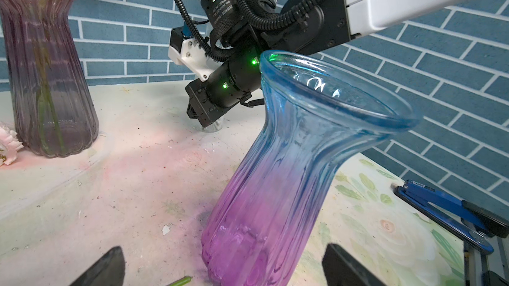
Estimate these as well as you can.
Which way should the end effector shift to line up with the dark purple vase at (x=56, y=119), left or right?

For the dark purple vase, it's left.

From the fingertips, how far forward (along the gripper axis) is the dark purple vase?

Looks like 7.8 in.

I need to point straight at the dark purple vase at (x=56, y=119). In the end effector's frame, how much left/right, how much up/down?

You'd move 9.2 in to the left and 1.0 in down.

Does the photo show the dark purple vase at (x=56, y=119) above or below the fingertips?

In the photo, the dark purple vase at (x=56, y=119) is above the fingertips.

